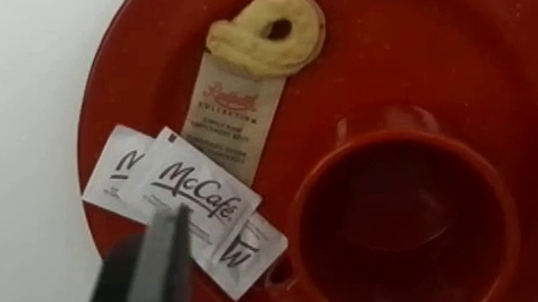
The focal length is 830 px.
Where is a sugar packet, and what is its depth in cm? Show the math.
Pixel: (127, 144)
Opposite edges: (114, 211), (144, 134)
Size in pixels = sqrt((144 - 114)^2 + (211 - 134)^2) = 83 px
True size: about 4.3 cm
Distance = focal length * true size / size in pixels = 830 * 4.3 / 83 = 43.0 cm
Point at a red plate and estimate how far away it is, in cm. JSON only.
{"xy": [464, 39], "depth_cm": 39.1}
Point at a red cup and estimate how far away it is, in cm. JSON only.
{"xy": [404, 212], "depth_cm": 42.0}
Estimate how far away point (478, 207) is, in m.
0.380
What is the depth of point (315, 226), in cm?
38.8
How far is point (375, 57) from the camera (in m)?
0.401
